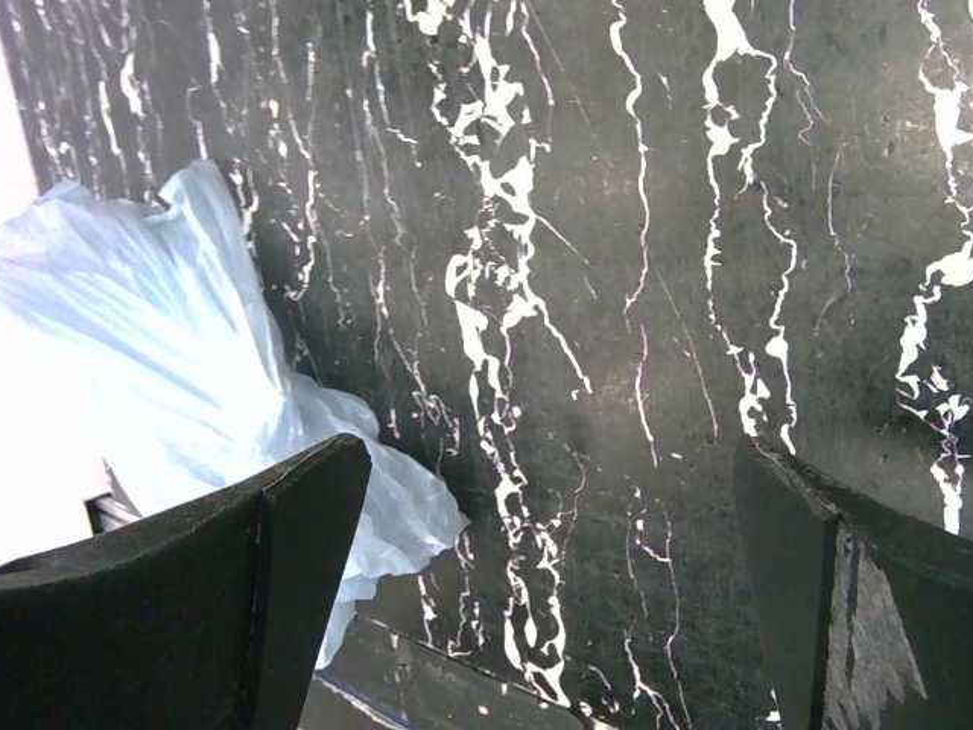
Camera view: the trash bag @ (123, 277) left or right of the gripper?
left
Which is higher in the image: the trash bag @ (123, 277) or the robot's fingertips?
the trash bag @ (123, 277)
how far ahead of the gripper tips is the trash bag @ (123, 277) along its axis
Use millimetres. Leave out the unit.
198
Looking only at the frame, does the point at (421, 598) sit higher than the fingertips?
no
